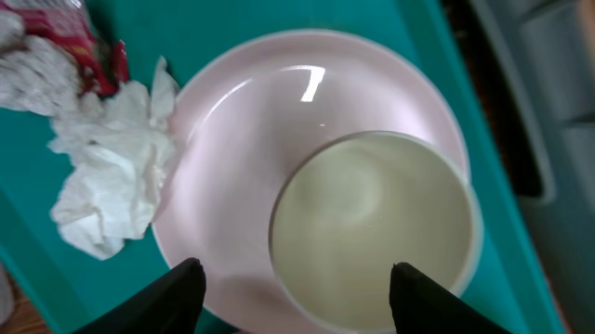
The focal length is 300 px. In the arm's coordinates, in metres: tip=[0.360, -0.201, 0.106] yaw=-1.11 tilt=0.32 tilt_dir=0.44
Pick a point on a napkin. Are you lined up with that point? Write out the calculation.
Napkin: at (106, 181)
Going straight down, the gripper lands at: (296, 199)
Gap right in the image ≈ -0.105 m
Gap up in the image ≈ 0.015 m
Image right, in the arm's axes = (cos(yaw), sin(yaw)) = (cos(-1.11), sin(-1.11)) = (0.445, -0.896)
Image up, in the arm's axes = (-sin(yaw), cos(yaw)) = (0.896, 0.445)
Move = gap right × image right + gap up × image up = -0.105 × (0.445, -0.896) + 0.015 × (0.896, 0.445) = (-0.033, 0.101) m
New position = tip + move = (0.360, -0.201) + (-0.033, 0.101) = (0.327, -0.100) m
Distance to move = √((-0.033)² + 0.101²) = 0.106 m
Lined up (within 0.02 m)? 0.106 ≥ 0.02, so no
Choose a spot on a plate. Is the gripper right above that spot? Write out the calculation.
Plate: at (241, 121)
Going straight down, the gripper lands at: (296, 199)
Gap right in the image ≈ -0.035 m
Gap up in the image ≈ 0.049 m
Image right, in the arm's axes = (cos(yaw), sin(yaw)) = (cos(-1.11), sin(-1.11)) = (0.445, -0.896)
Image up, in the arm's axes = (-sin(yaw), cos(yaw)) = (0.896, 0.445)
Move = gap right × image right + gap up × image up = -0.035 × (0.445, -0.896) + 0.049 × (0.896, 0.445) = (0.028, 0.053) m
New position = tip + move = (0.360, -0.201) + (0.028, 0.053) = (0.388, -0.148) m
Distance to move = √(0.028² + 0.053²) = 0.060 m
Lined up (within 0.02 m)? 0.060 ≥ 0.02, so no
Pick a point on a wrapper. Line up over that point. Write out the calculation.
Wrapper: at (64, 37)
Going straight down, the gripper lands at: (296, 199)
Gap right in the image ≈ -0.124 m
Gap up in the image ≈ 0.092 m
Image right, in the arm's axes = (cos(yaw), sin(yaw)) = (cos(-1.11), sin(-1.11)) = (0.445, -0.896)
Image up, in the arm's axes = (-sin(yaw), cos(yaw)) = (0.896, 0.445)
Move = gap right × image right + gap up × image up = -0.124 × (0.445, -0.896) + 0.092 × (0.896, 0.445) = (0.027, 0.152) m
New position = tip + move = (0.360, -0.201) + (0.027, 0.152) = (0.387, -0.049) m
Distance to move = √(0.027² + 0.152²) = 0.154 m
Lined up before the move (within 0.02 m)? 0.154 ≥ 0.02, so no
